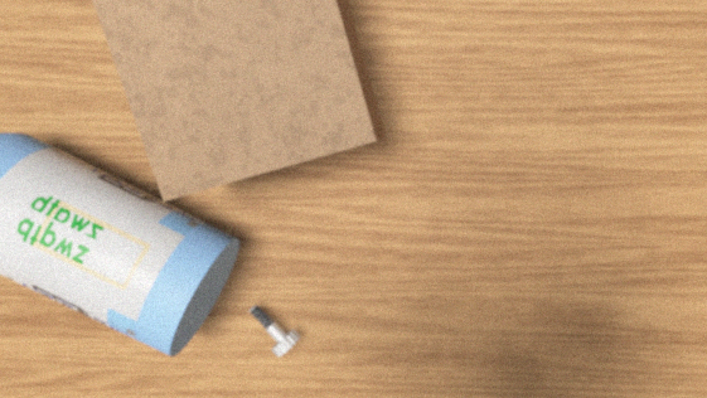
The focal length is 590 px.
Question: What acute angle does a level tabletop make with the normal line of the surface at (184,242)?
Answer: about 33°

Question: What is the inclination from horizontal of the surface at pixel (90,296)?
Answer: about 20°

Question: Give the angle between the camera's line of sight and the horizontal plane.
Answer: about 81°

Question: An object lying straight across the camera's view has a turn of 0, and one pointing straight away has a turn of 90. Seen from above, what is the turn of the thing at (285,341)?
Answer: about 47°

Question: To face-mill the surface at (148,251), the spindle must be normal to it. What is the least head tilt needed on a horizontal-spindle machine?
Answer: about 55°

